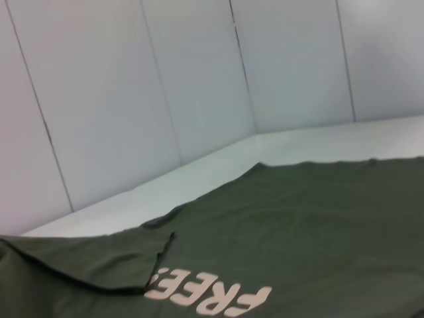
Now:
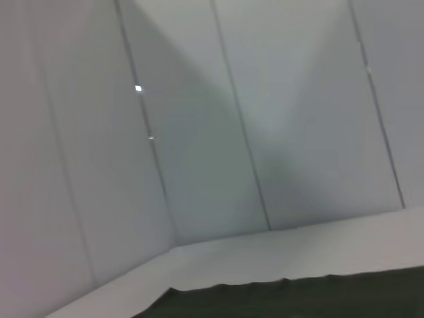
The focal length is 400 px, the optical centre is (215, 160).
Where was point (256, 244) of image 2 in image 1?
[341, 131]
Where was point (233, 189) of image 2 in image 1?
[321, 75]
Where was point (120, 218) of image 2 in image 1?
[207, 101]
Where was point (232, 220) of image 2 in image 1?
[317, 108]
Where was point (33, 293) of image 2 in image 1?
[135, 161]
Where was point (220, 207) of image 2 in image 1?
[305, 95]
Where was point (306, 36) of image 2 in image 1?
out of view
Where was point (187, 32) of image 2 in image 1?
out of view
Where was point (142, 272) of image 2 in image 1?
[227, 152]
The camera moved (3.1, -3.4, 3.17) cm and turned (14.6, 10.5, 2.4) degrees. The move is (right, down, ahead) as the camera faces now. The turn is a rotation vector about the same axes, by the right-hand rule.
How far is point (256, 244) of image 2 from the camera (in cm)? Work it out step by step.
Same point in image 1: (341, 131)
Lens distortion: small
With the camera's turn undone = (341, 131) rotated by (-14.6, -10.5, -2.4) degrees = (266, 230)
Parallax in y = 230 - 244 = -14 px
Pixels from centre = 230 - 160 = 70 px
Depth = (focal length * move down - pixels from centre * move ahead) / parallax = (400 * (-3.4) - 70 * 3.17) / (-14) = (-1360 - 221.9) / (-14) = -1581.9 / (-14) = 113.0 cm
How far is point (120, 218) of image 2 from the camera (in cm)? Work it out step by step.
Same point in image 1: (207, 101)
Lens distortion: small
With the camera's turn undone = (207, 101) rotated by (-14.6, -10.5, -2.4) degrees = (132, 206)
Parallax in x = 132 - 120 = 12 px
Pixels from centre = 132 - 215 = -83 px
Depth = (focal length * move right - pixels from centre * move ahead) / parallax = (400 * 3.1 - (-83) * 3.17) / 12 = (1240 - (-263.11)) / 12 = 1503.11 / 12 = 125.3 cm
